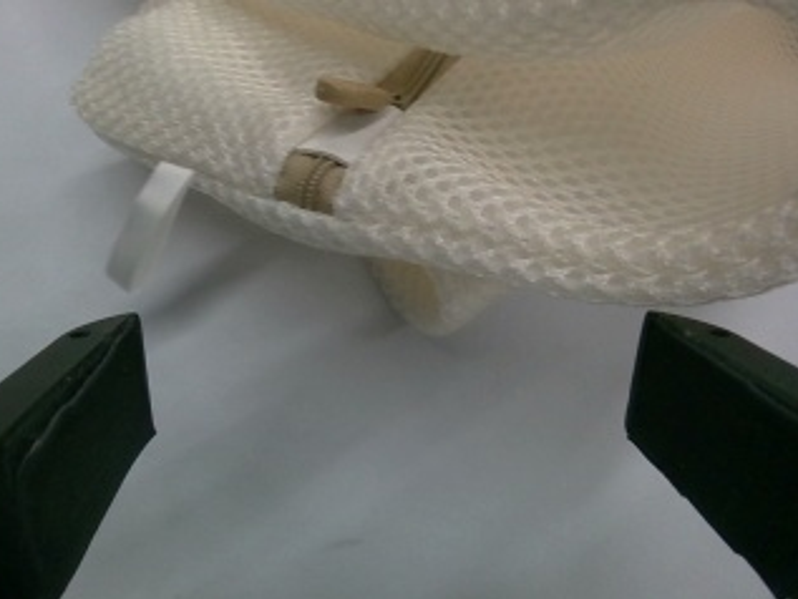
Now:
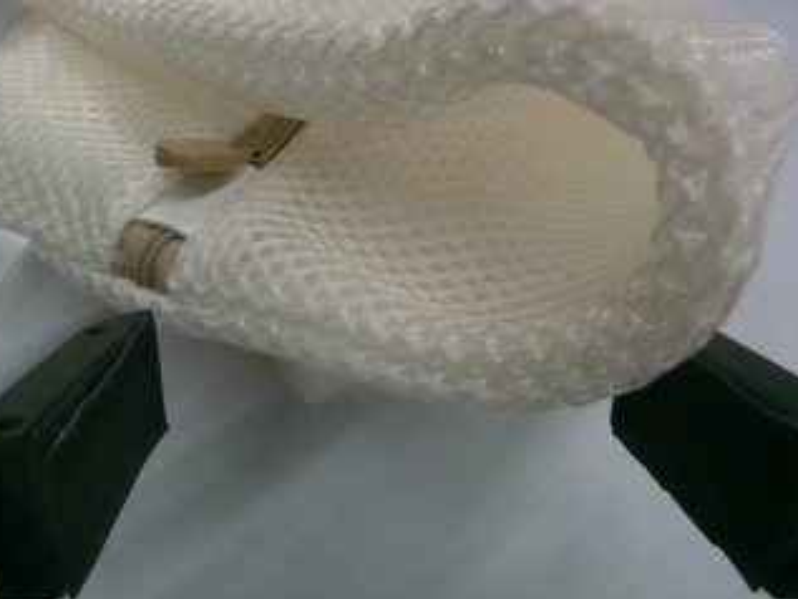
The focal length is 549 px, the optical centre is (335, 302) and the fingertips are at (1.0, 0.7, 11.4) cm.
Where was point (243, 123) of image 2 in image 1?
[381, 70]
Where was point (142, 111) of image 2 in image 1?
[290, 59]
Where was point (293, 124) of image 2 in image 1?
[429, 71]
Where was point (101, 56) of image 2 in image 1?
[245, 11]
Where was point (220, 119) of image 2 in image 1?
[362, 65]
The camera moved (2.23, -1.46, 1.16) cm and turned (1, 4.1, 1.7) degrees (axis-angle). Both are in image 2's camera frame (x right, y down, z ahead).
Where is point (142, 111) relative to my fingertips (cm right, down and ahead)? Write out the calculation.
Same point in image 1: (290, 59)
Lens distortion: small
Without the rotation = (290, 59) rotated by (-1, -4.1, -1.7) degrees = (244, 70)
Parallax in x = 244 − 142 = 102 px
Pixels from centre = 244 − 335 = -91 px
Depth = (focal length × move right − pixels from centre × move ahead) / parallax = (549 × 2.23 − (-91) × 1.16) / 102 = (1224.27 − (-105.56)) / 102 = 1329.83 / 102 = 13.0 cm
Right of the camera = (x − centre x) × depth / focal length = (142 − 335) × 13.0 / 549 = -4.6 cm
Down from the camera = (y − centre y) × depth / focal length = (111 − 302) × 13.0 / 549 = -4.5 cm
From the fingertips = (right, down, depth) − fingertips = (-4.6, -4.5, 13.0) − (1.0, 0.7, 11.4) = (-5.6, -5.2, 1.6) cm
Between the fingers? no
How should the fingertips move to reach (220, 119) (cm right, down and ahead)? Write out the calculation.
Same point in image 1: (362, 65)
Lens distortion: small
Without the rotation = (362, 65) rotated by (-1, -4.1, -1.7) degrees = (316, 76)
Parallax in x = 316 − 220 = 96 px
Pixels from centre = 316 − 335 = -19 px
Depth = (focal length × move right − pixels from centre × move ahead) / parallax = (549 × 2.23 − (-19) × 1.16) / 96 = (1224.27 − (-22.04)) / 96 = 1246.31 / 96 = 13.0 cm
Right of the camera = (x − centre x) × depth / focal length = (220 − 335) × 13.0 / 549 = -2.7 cm
Down from the camera = (y − centre y) × depth / focal length = (119 − 302) × 13.0 / 549 = -4.3 cm
From the fingertips = (right, down, depth) − fingertips = (-2.7, -4.3, 13.0) − (1.0, 0.7, 11.4) = (-3.7, -5.0, 1.6) cm
Between the fingers? no
